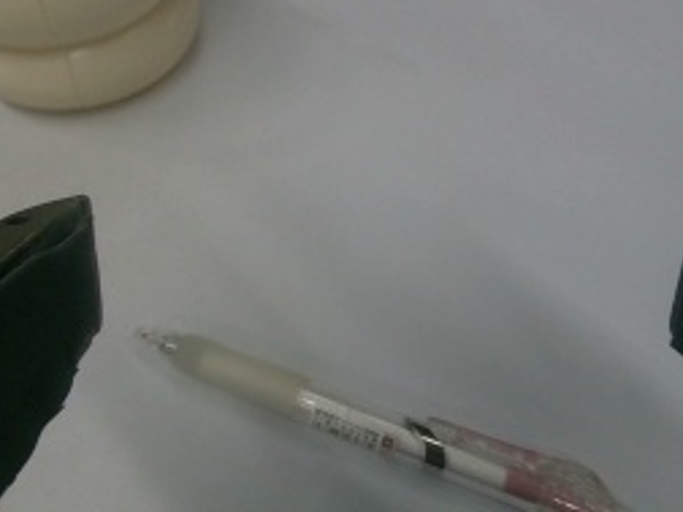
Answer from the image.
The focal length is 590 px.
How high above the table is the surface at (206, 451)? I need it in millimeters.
Roughly 0 millimetres.
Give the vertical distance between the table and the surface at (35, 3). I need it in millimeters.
Roughly 56 millimetres.
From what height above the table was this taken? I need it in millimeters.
Roughly 177 millimetres.
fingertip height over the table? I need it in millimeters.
Roughly 83 millimetres.
